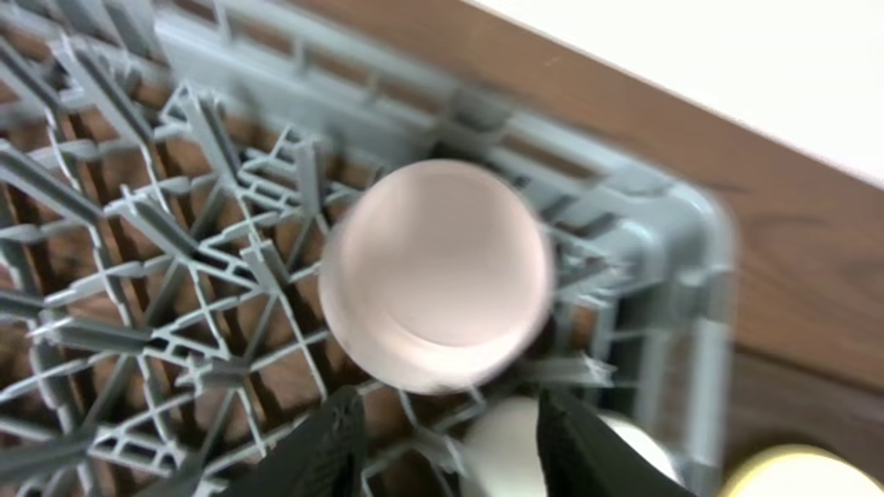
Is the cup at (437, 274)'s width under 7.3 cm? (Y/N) N
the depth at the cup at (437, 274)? 0.197 m
